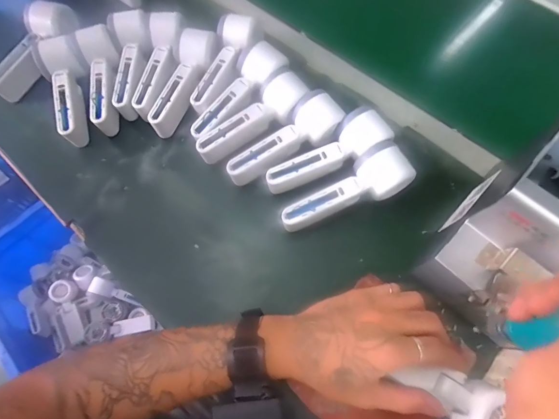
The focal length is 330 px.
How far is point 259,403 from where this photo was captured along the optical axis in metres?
0.29

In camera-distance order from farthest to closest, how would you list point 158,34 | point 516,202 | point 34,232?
point 34,232 → point 158,34 → point 516,202

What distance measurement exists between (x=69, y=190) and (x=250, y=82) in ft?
0.92

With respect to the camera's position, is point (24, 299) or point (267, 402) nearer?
point (267, 402)

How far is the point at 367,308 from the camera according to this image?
29.6 centimetres

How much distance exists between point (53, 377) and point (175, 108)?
1.058 feet

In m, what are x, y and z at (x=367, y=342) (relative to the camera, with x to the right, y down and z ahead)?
(0.073, 0.111, 0.274)

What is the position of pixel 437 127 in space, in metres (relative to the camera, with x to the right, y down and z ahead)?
(0.219, -0.114, 0.460)

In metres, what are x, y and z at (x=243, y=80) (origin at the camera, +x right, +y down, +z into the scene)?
(-0.047, -0.171, 0.435)

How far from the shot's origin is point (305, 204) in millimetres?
385

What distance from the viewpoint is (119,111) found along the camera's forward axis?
0.44m

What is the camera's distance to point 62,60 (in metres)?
0.44

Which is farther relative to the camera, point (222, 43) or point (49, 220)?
point (49, 220)

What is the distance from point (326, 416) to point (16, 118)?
0.52 metres

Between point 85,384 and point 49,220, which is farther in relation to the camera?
point 49,220

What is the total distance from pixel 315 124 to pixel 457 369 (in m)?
0.31

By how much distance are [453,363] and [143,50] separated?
52.0 cm

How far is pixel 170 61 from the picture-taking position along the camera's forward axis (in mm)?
444

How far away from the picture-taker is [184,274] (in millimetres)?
405

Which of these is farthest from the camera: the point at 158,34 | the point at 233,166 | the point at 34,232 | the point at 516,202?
the point at 34,232

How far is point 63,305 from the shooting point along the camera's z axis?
2.636 feet

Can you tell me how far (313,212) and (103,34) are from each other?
0.38 meters

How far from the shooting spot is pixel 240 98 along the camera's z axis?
1.412ft
